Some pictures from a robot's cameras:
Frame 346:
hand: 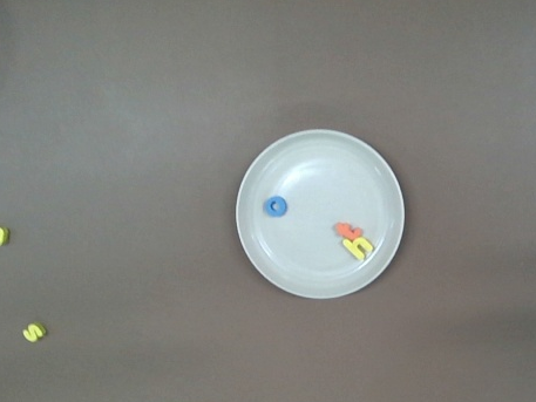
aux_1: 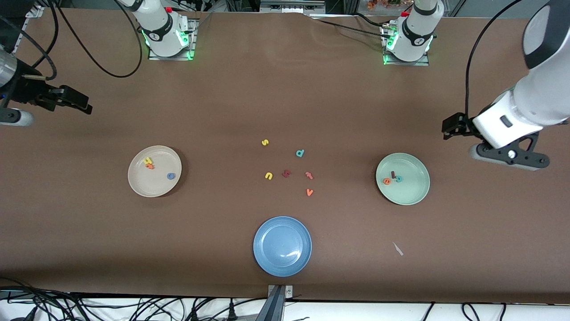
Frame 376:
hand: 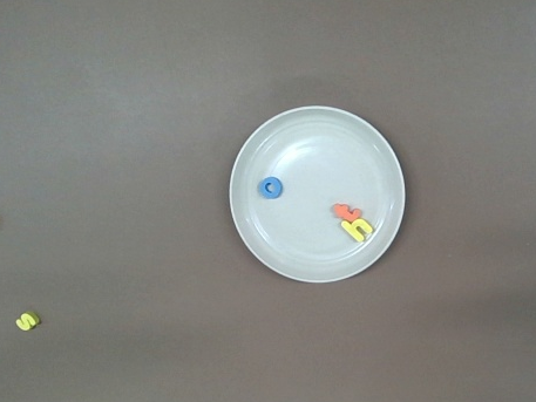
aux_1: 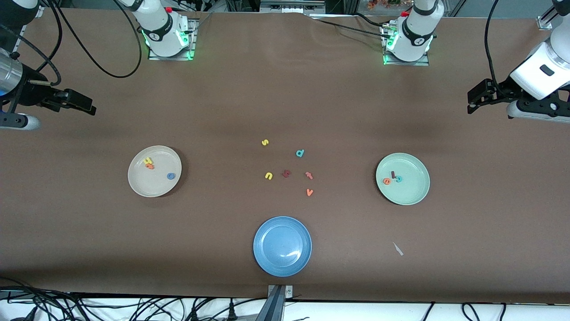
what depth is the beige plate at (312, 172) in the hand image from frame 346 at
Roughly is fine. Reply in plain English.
Estimated at 54 cm.
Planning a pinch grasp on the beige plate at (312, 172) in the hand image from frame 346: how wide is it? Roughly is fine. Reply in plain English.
Something like 20 cm.
